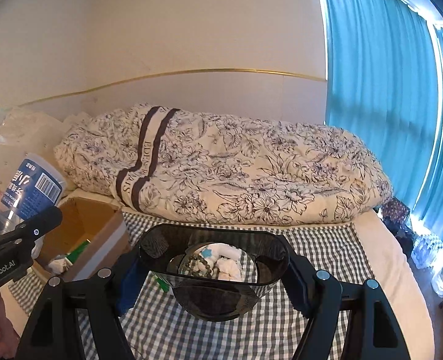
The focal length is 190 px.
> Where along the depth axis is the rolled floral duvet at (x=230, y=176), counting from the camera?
0.713 m
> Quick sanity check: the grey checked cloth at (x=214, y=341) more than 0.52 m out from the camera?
no
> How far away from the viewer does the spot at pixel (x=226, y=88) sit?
1.181 m
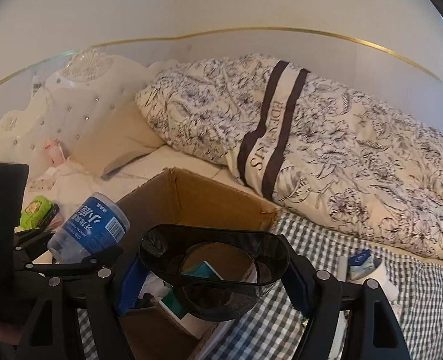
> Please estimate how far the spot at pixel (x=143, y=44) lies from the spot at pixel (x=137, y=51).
0.090 m
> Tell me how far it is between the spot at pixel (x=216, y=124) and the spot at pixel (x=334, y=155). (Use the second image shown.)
0.371 m
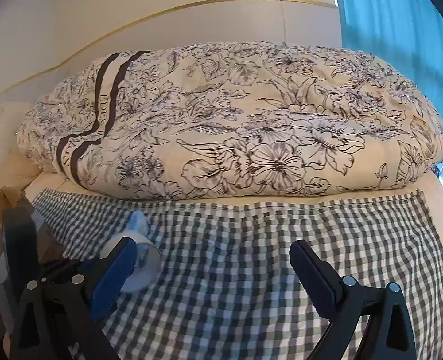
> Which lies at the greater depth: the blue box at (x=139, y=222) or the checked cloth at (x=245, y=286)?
the blue box
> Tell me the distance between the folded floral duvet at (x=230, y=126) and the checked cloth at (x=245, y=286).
0.266 m
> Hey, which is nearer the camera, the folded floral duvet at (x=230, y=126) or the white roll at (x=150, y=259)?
the white roll
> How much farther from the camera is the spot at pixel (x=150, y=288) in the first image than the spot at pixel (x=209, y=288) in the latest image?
0.173 m
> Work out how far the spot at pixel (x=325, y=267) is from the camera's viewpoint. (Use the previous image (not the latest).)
0.316 m
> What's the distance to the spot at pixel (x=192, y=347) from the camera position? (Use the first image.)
0.250 m
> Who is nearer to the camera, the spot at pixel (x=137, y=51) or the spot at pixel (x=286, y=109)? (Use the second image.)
the spot at pixel (x=286, y=109)
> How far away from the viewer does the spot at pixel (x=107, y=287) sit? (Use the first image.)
0.058 m
